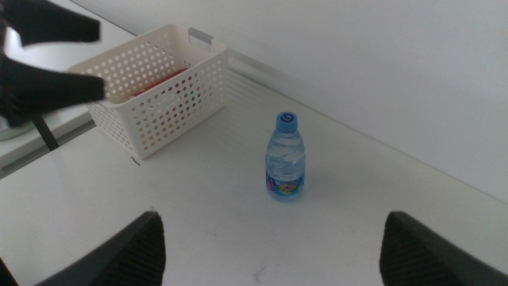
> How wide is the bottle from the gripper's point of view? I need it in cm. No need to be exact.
6cm.
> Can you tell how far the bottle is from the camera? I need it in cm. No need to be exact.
53cm.
